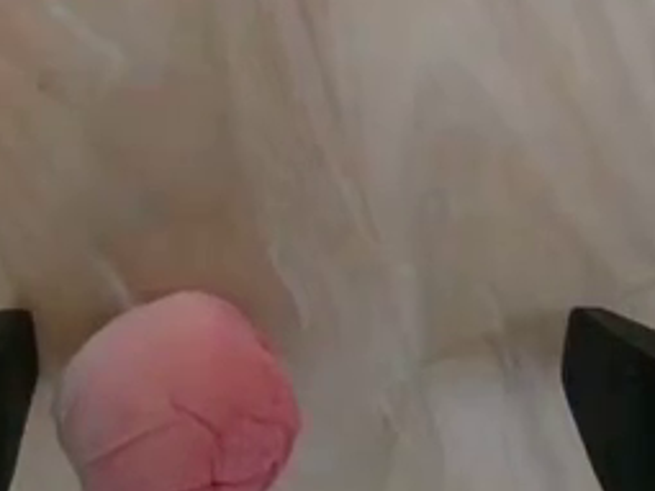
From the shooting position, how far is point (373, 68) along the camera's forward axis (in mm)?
98

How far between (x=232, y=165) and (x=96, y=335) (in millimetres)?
27

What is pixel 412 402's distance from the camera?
0.364ft

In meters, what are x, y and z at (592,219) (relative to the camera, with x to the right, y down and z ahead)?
(0.032, -0.003, 0.108)

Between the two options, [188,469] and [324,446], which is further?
[324,446]

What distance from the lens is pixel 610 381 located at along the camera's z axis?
10.1 centimetres

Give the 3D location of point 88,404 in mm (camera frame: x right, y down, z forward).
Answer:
(-26, 17, 88)

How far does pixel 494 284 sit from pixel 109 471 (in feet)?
0.171

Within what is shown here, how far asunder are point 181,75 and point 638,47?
2.13 inches

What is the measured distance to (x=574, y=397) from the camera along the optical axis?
110 millimetres

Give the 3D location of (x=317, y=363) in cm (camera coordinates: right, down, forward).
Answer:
(-0.2, 1.5, 10.7)

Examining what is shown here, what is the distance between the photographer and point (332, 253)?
0.340 feet

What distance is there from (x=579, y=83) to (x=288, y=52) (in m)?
0.035

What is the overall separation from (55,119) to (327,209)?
34 millimetres

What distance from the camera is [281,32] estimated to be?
0.096 metres

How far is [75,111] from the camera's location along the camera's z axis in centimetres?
9.4

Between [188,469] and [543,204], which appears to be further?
[543,204]

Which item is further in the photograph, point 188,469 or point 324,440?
point 324,440

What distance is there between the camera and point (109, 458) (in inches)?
3.39

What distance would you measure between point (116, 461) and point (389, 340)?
0.038 m

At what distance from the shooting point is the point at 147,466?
0.281 feet
